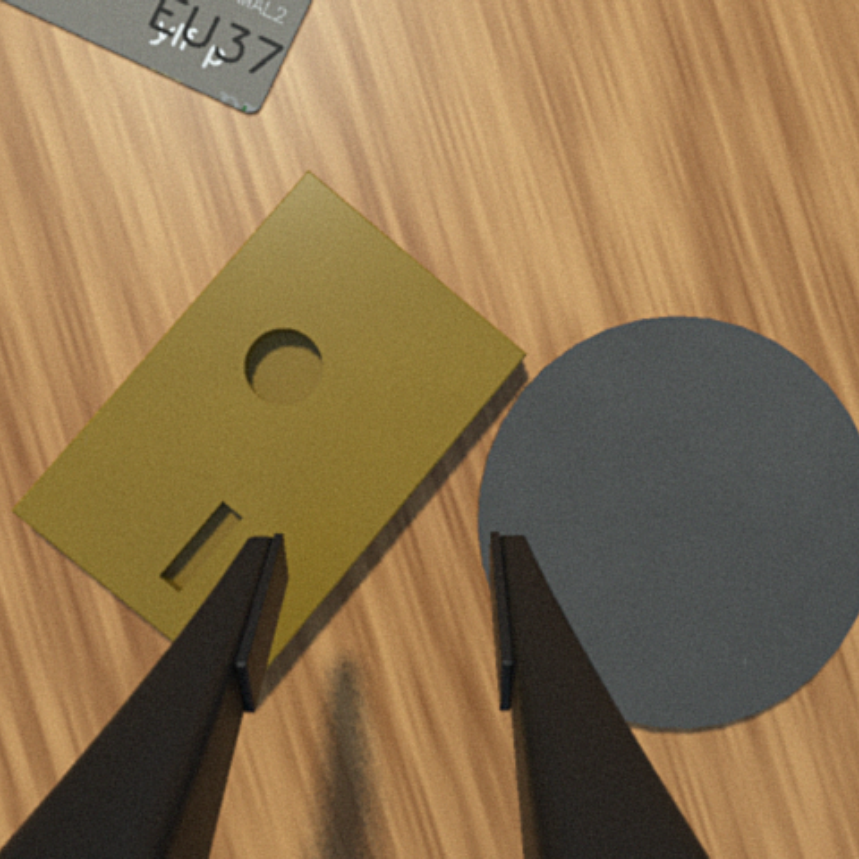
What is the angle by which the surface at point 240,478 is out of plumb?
90°
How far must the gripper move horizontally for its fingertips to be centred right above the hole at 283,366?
4cm
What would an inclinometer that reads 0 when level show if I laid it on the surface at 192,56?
0°
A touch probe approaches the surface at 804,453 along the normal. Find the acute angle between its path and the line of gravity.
0°
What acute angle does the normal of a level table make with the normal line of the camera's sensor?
4°
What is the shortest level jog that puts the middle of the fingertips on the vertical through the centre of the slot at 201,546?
4cm
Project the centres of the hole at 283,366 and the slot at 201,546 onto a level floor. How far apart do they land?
4cm
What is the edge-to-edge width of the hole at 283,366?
2cm
